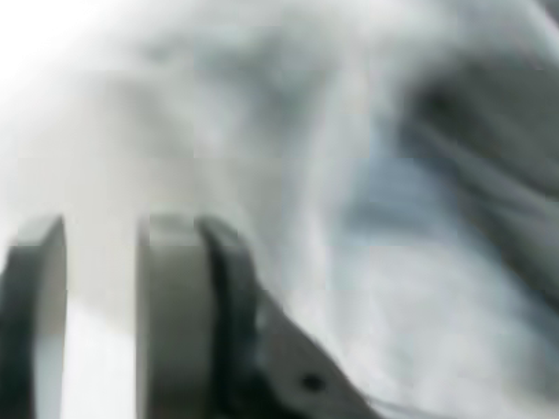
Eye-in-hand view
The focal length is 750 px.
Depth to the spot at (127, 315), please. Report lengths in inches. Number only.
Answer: 7.7
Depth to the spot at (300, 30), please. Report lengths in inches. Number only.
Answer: 9.0
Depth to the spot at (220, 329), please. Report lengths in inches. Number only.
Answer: 3.6
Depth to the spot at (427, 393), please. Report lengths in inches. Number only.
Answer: 8.5
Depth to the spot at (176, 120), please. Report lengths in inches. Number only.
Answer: 8.4
